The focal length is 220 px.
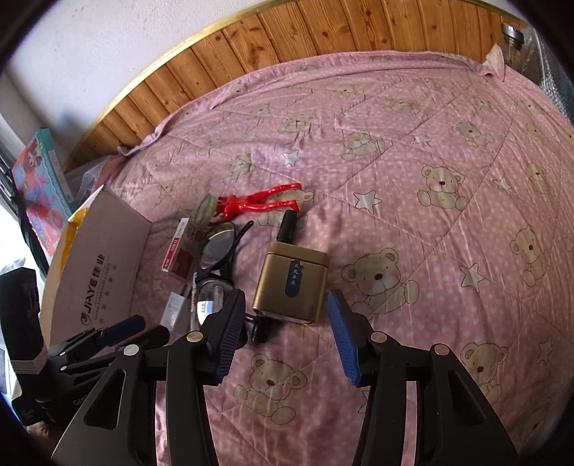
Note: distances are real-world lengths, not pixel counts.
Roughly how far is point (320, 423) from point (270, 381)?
58 mm

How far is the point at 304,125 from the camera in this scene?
325mm

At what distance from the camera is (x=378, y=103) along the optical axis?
0.294 metres

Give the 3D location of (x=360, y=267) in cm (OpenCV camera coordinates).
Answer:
(6.6, 2.6, 18.5)

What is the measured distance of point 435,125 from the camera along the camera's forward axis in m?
0.231

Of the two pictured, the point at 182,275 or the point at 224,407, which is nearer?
the point at 224,407

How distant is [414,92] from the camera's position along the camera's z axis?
283 mm

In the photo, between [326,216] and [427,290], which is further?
[326,216]

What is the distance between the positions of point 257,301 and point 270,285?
0.046ft

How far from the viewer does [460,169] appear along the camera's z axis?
18.7cm

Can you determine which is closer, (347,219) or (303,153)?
(347,219)

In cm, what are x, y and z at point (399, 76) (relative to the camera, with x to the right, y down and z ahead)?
(24.3, -34.2, 32.7)

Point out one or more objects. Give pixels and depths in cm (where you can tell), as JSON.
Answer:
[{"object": "gold tin", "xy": [292, 281], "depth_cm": 15.0}, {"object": "glasses", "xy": [215, 258]}, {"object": "colourful box", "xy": [39, 186]}]

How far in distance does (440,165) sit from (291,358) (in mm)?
258

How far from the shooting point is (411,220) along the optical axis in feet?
0.612

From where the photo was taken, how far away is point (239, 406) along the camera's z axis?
0.513 ft

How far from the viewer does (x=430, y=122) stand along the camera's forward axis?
236 millimetres

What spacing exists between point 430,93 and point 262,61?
385mm
